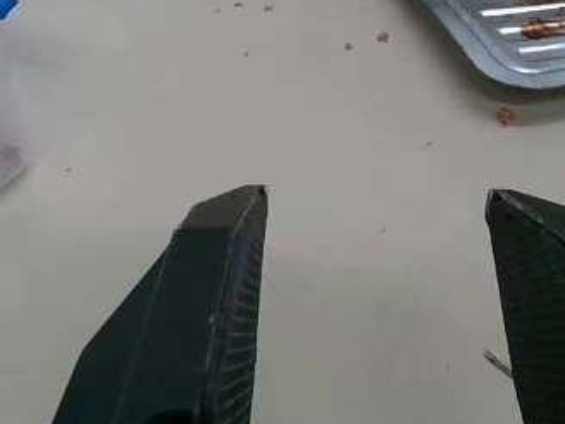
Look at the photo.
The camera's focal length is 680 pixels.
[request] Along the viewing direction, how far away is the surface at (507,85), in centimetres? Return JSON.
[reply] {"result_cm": 20.5}
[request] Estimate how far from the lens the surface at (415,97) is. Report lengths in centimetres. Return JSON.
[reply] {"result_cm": 20.2}
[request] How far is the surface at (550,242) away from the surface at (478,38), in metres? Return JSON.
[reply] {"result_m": 0.142}
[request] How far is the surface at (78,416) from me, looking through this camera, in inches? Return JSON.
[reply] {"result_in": 2.5}
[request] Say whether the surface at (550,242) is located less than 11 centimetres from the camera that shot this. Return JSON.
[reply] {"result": true}
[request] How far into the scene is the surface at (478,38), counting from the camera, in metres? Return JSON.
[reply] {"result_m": 0.205}
